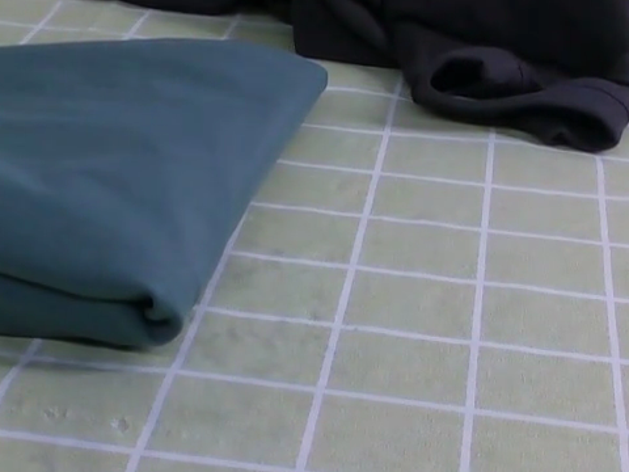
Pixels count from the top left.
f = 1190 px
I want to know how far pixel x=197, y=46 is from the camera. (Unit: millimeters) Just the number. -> 536
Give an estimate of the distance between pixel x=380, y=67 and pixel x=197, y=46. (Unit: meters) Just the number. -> 0.115
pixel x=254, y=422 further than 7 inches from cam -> yes
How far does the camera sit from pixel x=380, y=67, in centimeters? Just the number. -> 61.3
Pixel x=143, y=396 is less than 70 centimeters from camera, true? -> yes
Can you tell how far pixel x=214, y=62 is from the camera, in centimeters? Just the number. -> 52.5
